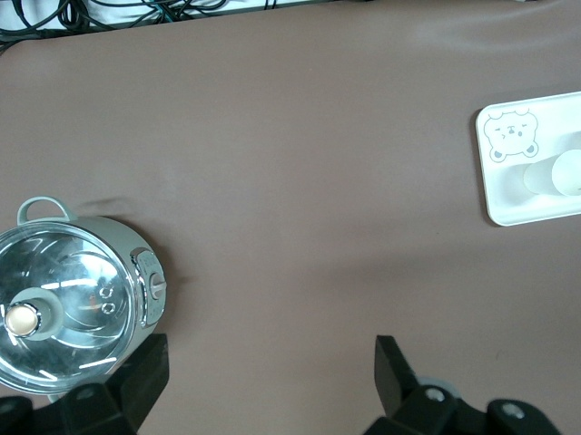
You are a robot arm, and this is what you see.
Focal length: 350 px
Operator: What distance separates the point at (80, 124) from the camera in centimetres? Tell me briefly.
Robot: Roughly 61.1 cm from the viewpoint.
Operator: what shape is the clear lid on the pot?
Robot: the clear lid is round.
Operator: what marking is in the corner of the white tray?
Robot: a cartoon bear outline
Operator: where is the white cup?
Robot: the white cup is on the white tray at the right.
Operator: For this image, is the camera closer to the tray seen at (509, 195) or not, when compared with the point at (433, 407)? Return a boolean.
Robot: False
